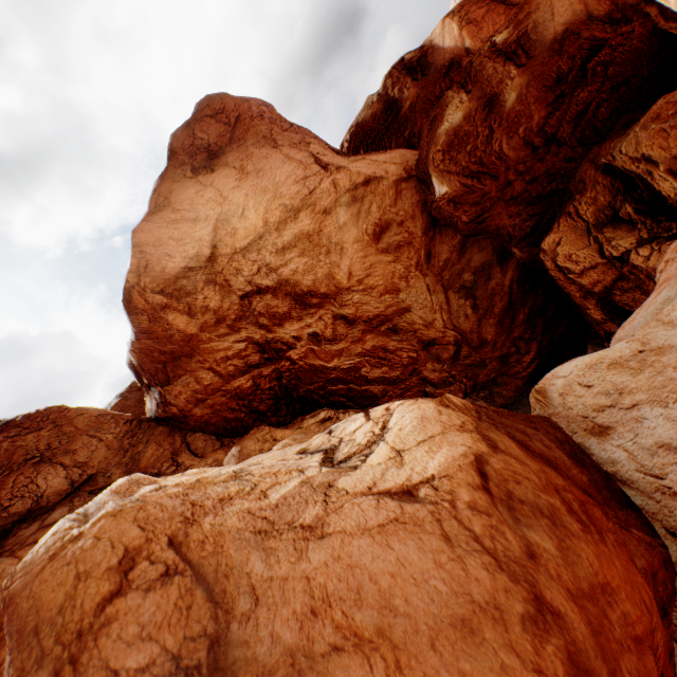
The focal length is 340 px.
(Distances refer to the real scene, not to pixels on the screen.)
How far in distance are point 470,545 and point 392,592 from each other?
126cm

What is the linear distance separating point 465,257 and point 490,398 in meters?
8.32

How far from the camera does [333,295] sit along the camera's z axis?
15648 mm

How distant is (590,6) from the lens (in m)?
10.6

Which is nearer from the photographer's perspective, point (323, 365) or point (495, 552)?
point (495, 552)

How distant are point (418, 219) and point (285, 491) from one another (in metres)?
14.0

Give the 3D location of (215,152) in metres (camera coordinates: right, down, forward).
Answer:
(-6.85, -10.33, 18.83)

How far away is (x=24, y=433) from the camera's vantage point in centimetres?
1966

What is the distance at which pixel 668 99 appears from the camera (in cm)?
995

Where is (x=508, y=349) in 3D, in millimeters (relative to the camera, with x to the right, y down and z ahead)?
(8307, 543, 16562)

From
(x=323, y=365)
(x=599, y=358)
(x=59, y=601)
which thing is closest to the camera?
(x=59, y=601)

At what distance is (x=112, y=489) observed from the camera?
5930mm

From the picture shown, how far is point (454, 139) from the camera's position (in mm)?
13922

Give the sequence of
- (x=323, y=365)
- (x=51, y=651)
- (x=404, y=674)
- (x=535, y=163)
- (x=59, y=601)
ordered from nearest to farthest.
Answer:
(x=404, y=674), (x=51, y=651), (x=59, y=601), (x=535, y=163), (x=323, y=365)

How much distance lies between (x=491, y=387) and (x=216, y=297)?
15.3 m

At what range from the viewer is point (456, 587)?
3.98 meters

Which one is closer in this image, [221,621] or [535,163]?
[221,621]

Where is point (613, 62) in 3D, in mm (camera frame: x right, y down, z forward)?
(9015, -9050, 11117)

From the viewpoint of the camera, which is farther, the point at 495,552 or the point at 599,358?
the point at 599,358

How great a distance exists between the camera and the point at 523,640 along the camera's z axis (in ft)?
11.7

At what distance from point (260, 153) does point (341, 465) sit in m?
17.0

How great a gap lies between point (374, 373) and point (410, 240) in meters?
6.91

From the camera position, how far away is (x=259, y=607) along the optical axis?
4.06 metres
